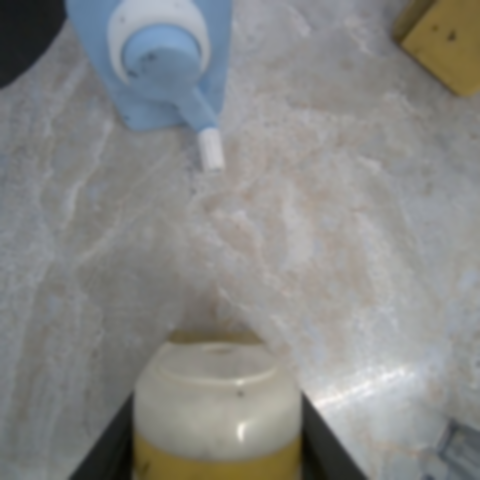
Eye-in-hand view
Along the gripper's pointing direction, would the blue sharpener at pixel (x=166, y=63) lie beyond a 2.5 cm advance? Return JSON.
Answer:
{"estimate": true}
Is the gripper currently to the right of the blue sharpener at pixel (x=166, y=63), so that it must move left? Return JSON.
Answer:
{"estimate": true}
